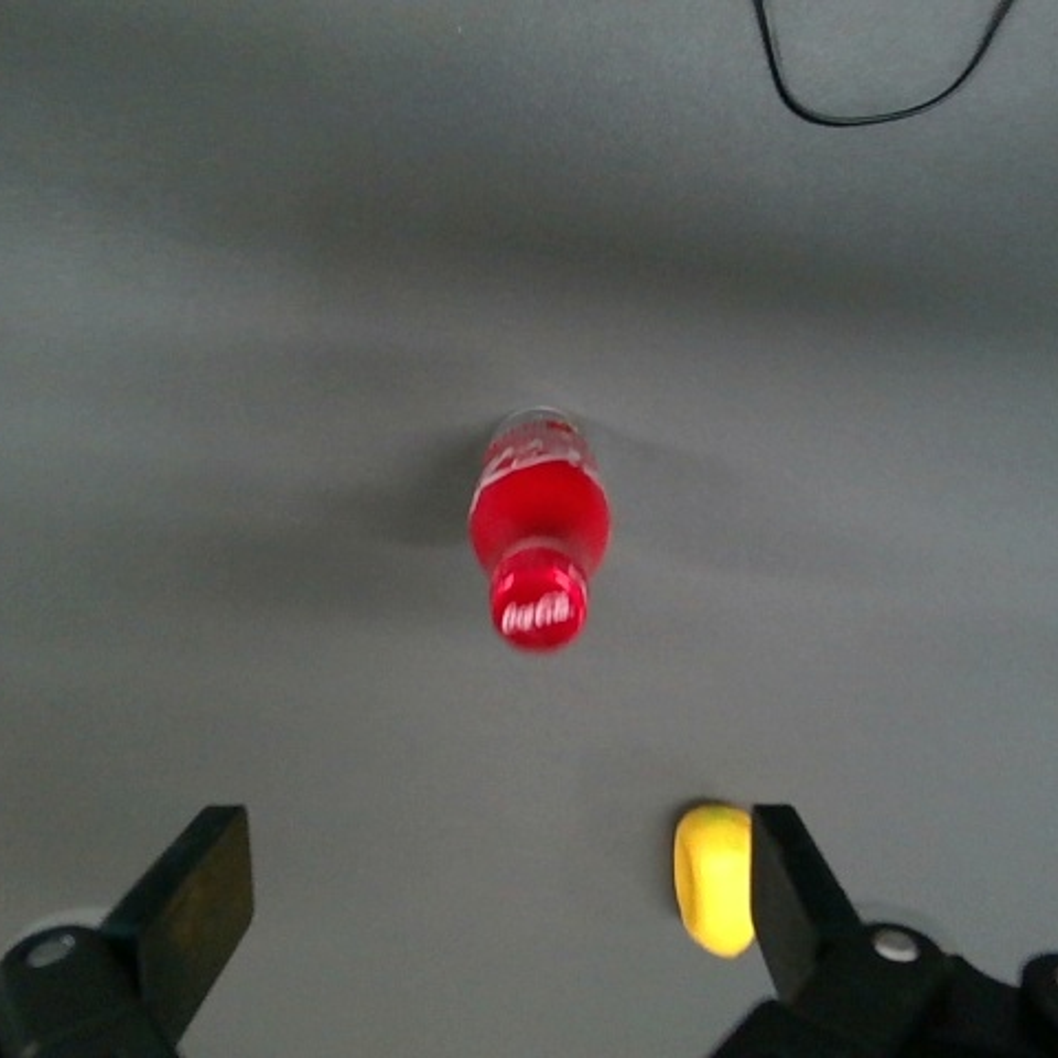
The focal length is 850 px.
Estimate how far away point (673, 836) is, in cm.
47.6
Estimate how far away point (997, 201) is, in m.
0.38
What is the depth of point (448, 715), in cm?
45.1
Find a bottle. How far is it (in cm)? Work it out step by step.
Pixel: (541, 516)
Endpoints: (470, 529), (609, 529)
Size in pixels = 609 − 470 = 139 px
Actual size ≈ 4.8 cm
Depth = focal length × actual size / size in pixels = 850 × 4.8 / 139 = 29.4 cm
